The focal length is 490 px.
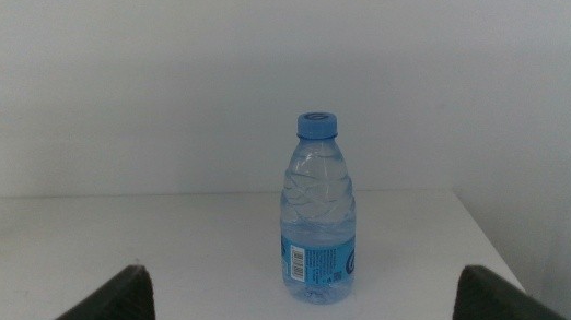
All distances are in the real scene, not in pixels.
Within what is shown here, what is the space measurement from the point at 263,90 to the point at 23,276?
0.324 m

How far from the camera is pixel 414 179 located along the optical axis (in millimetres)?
636

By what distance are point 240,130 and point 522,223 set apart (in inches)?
15.25

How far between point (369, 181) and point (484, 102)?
16.5 cm

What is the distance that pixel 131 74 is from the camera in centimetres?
58.5

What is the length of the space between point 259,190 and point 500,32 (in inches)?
13.30

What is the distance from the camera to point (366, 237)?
53.0cm

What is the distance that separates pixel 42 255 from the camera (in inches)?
19.99

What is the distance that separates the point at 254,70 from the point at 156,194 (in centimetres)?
21.1

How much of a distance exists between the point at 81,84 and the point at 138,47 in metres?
0.085

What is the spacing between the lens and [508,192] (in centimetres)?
64.1

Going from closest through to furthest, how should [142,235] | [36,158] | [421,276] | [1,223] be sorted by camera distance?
1. [421,276]
2. [142,235]
3. [1,223]
4. [36,158]

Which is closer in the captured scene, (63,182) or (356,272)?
(356,272)

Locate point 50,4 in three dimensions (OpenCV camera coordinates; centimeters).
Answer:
(-26.4, -17.4, 55.5)

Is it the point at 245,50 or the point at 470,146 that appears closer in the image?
the point at 245,50

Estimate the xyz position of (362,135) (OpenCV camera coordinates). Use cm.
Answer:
(9.5, -3.0, 61.4)

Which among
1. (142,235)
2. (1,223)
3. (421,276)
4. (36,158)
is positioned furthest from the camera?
(36,158)

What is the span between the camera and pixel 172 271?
475mm

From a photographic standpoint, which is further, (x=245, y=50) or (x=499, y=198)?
(x=499, y=198)

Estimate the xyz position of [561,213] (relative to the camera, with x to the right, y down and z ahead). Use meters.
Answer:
(0.346, 0.068, 0.632)

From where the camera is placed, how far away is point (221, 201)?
2.053 feet

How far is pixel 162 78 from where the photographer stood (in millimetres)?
587

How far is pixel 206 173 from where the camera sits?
63.3cm
